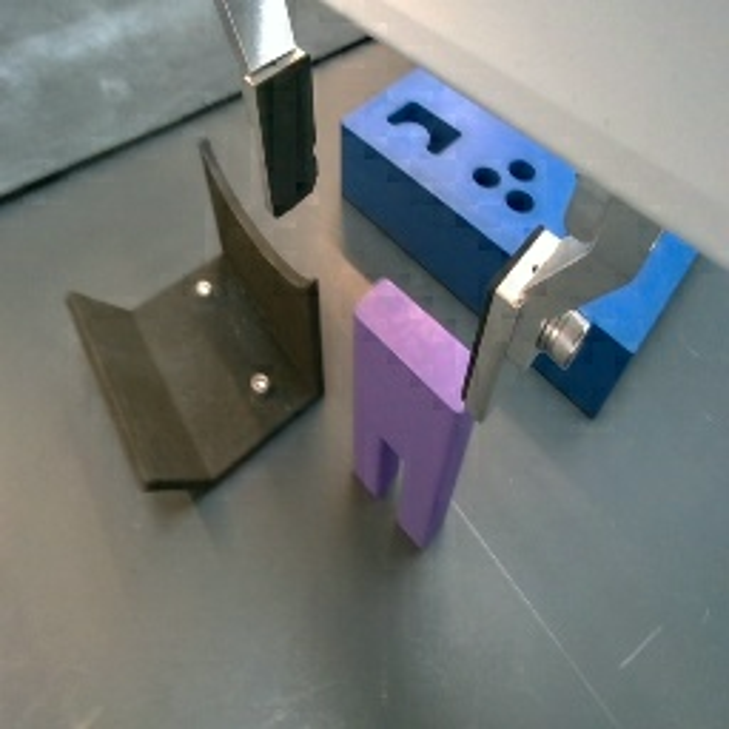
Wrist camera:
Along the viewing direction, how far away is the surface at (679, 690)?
20.2 cm

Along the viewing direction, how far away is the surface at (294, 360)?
27.2 cm

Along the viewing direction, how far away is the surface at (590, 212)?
8.8 cm

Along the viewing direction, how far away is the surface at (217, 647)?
20.9 cm

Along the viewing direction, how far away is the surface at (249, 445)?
25.1 cm

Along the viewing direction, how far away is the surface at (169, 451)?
23.2 cm

